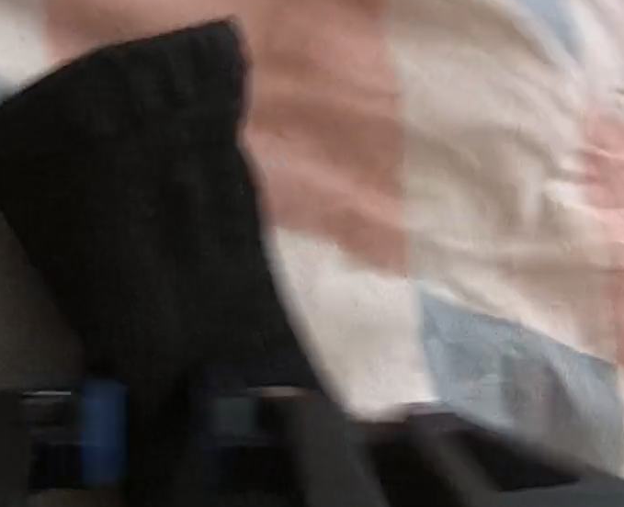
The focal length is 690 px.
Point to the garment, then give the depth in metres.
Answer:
(147, 179), 0.142 metres

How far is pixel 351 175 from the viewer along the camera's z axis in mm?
224

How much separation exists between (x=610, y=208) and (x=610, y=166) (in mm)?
20

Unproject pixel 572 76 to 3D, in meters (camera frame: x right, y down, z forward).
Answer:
(0.122, -0.077, 0.293)

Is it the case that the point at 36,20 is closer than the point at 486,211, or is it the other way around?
the point at 36,20

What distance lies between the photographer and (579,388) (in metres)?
0.296

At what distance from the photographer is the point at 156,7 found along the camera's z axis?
0.594ft

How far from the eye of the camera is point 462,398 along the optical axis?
257mm

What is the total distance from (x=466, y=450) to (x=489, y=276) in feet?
0.597

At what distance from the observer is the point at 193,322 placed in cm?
14.8

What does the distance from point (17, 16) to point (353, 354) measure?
5.76 inches

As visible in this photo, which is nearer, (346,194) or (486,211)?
(346,194)

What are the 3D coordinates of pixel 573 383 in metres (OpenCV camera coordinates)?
(0.121, 0.059, 0.294)

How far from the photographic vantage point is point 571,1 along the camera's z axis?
293 mm

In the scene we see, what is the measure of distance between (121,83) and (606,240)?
0.833ft

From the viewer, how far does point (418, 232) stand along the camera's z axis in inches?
9.56

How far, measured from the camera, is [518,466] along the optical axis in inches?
3.45

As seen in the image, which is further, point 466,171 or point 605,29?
point 605,29
